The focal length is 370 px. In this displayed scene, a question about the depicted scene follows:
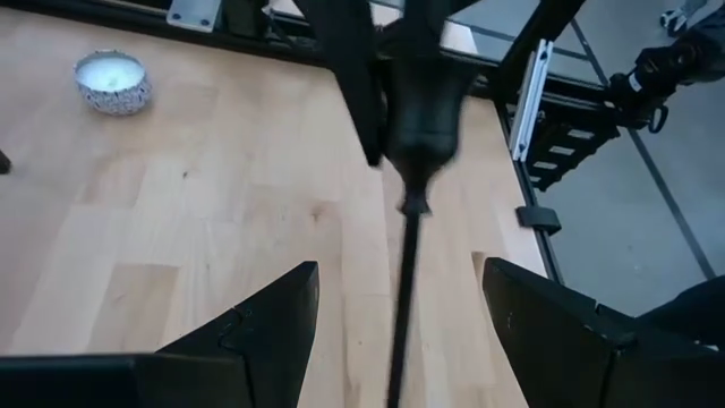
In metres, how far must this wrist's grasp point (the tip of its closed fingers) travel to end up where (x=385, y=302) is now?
0.240

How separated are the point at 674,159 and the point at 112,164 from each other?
281.8cm

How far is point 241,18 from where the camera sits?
0.434 metres

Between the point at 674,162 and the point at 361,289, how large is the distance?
2.629 meters

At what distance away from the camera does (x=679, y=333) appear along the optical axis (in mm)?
719

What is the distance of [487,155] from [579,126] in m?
0.229

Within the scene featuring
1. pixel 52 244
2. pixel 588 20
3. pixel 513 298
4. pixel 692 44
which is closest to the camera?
pixel 513 298

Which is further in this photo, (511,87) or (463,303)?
(511,87)

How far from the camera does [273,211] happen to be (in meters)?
0.357

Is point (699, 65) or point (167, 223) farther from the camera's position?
point (699, 65)

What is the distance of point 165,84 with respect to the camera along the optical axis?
0.402 metres

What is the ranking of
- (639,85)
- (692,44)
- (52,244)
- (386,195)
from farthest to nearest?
(639,85)
(692,44)
(386,195)
(52,244)

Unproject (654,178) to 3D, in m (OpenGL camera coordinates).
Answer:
(1.616, 0.163, -2.031)

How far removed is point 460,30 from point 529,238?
383 mm

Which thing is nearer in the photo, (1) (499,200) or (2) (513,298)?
(2) (513,298)

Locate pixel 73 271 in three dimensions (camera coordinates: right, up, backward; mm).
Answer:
(-229, -50, -284)

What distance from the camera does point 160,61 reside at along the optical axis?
0.415 meters

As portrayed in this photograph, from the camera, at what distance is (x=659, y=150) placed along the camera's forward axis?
86.93 inches

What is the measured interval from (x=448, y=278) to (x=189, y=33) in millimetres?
409

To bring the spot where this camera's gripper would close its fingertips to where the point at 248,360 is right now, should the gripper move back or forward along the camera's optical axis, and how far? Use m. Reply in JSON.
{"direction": "back", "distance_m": 0.051}

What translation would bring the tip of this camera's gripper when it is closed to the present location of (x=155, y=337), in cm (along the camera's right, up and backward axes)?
(-16.9, -7.9, -16.6)

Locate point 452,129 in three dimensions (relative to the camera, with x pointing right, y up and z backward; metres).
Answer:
(0.024, 0.021, -0.100)

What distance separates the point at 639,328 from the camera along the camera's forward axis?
0.209 ft

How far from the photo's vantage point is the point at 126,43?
0.416 m

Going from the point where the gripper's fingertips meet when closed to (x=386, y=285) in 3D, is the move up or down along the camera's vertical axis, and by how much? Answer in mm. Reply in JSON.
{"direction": "down", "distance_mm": 54}

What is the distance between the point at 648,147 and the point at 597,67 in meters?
0.776

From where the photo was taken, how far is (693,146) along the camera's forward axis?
232.3cm
